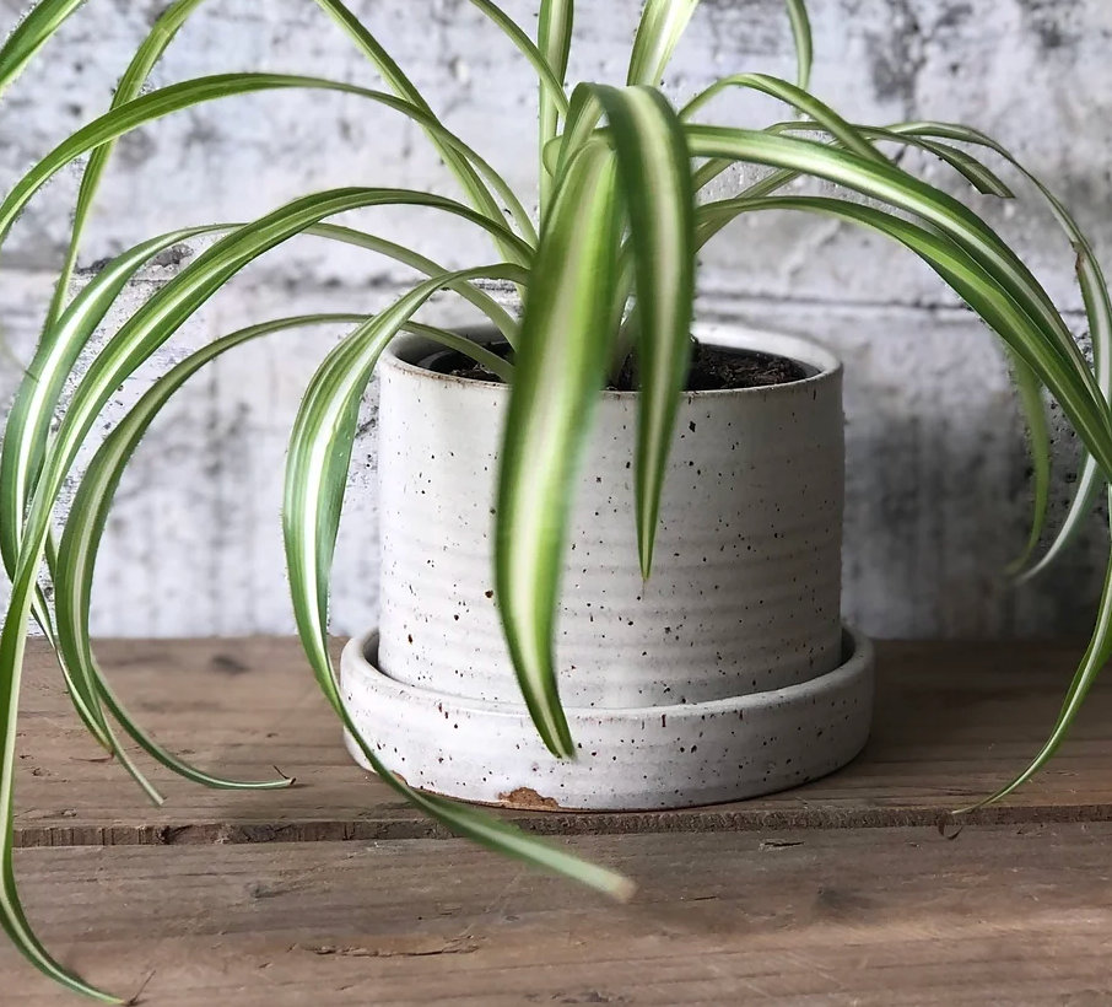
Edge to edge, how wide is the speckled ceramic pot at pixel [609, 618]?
Roughly 13.1 cm.

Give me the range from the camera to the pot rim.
67.5 cm.

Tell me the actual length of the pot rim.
14.1 cm, roughly.

